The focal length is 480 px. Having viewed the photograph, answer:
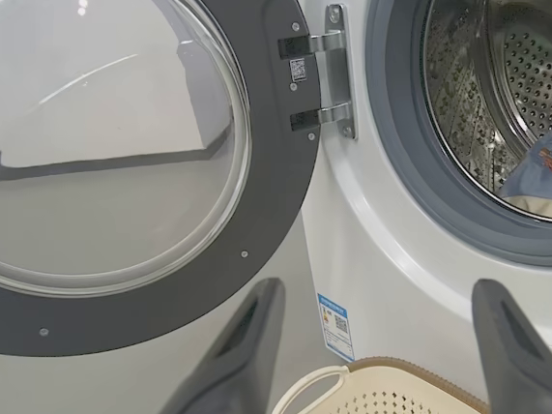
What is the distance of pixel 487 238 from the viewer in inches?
17.18

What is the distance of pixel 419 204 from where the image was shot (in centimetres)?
49.0

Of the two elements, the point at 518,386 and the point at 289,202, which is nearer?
the point at 518,386

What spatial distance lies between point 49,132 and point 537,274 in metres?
0.429

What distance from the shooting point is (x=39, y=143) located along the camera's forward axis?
409 mm

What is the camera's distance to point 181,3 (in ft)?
1.348

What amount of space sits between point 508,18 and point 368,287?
1.386ft

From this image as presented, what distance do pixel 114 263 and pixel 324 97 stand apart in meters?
0.263

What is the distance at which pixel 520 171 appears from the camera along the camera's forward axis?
0.526 meters

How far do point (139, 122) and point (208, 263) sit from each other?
0.158 meters

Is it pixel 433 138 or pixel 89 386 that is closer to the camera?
pixel 433 138

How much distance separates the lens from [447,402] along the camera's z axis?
1.635 ft

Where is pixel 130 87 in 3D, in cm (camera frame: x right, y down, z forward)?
(-11.7, -9.8, 41.7)

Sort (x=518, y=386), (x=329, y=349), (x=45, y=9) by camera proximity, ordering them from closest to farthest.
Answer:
(x=518, y=386) → (x=45, y=9) → (x=329, y=349)

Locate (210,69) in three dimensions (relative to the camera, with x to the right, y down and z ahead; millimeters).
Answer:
(-56, -122, 437)

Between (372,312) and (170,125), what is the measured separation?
34.3 cm

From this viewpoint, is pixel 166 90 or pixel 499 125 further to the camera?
pixel 499 125

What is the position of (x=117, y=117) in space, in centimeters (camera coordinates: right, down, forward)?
(-12.8, -7.4, 42.1)

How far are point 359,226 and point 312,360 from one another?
1.028 feet

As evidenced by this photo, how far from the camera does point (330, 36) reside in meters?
0.475

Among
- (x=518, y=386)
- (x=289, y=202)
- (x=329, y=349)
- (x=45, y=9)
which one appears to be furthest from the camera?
(x=329, y=349)

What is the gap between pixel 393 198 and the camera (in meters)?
0.514

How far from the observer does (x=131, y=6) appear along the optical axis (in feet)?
1.298
